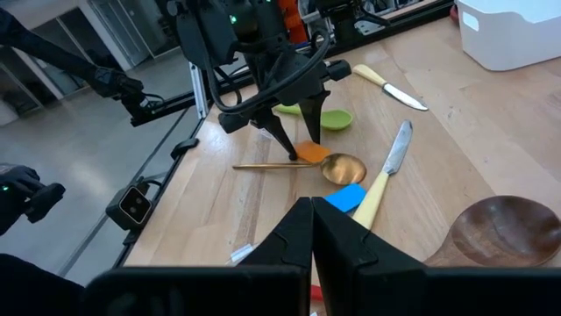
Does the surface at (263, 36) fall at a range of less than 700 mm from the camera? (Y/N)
Y
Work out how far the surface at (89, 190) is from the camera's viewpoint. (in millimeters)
approximately 2631 mm
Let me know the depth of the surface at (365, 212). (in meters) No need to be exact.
approximately 0.27 m
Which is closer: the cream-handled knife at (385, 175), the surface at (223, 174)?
the cream-handled knife at (385, 175)
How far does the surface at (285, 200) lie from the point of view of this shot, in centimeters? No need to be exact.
approximately 34 cm
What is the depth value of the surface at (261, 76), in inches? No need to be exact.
approximately 13 in
